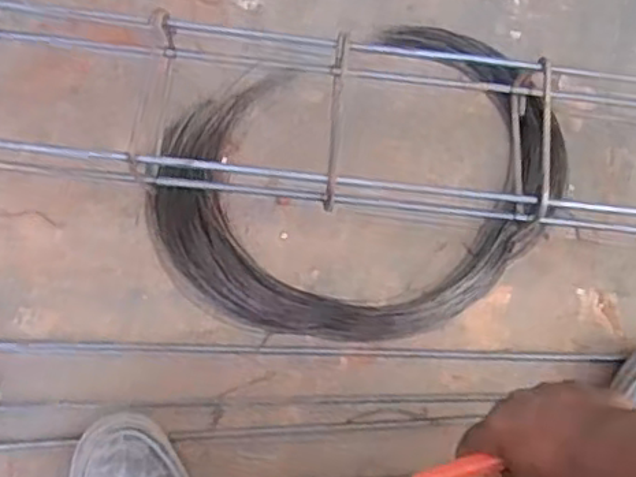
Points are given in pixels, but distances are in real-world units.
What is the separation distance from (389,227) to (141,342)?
10.95 inches

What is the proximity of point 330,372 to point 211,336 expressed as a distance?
0.408ft

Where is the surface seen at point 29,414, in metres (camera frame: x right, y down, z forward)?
(-0.277, 0.167, 0.790)

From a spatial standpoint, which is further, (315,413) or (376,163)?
(376,163)

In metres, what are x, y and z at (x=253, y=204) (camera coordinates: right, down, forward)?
(-0.068, -0.037, 0.845)

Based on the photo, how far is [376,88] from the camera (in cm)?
88.2

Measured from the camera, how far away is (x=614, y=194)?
0.839m

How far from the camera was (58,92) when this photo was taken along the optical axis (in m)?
0.900

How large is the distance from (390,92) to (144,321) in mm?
362

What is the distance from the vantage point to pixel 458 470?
600 millimetres

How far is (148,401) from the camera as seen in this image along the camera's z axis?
79.0cm

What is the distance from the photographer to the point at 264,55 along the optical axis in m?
0.899

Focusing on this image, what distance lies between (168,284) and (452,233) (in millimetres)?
298

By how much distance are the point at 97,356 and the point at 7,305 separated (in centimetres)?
11.1

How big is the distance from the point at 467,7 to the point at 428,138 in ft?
0.589

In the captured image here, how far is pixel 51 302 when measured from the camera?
0.827 metres

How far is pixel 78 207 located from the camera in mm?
847

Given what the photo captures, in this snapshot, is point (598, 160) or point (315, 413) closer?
point (315, 413)

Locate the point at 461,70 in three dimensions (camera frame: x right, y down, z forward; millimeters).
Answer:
(163, -191, 878)

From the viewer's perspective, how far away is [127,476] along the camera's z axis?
0.717 meters
